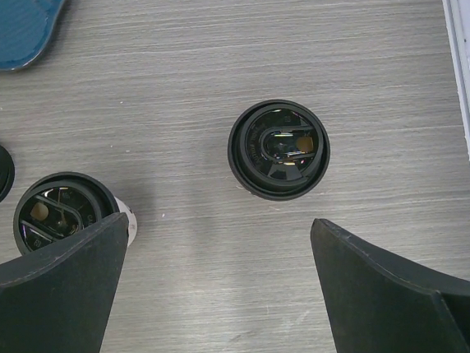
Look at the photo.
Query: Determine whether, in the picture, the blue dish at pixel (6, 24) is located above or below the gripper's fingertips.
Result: above
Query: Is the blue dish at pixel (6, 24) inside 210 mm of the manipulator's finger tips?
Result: no
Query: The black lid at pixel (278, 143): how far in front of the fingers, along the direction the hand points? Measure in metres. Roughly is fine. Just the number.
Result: 0.12
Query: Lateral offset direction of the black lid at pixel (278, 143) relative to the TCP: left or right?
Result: right
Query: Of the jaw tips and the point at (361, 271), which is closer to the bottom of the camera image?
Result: the point at (361, 271)
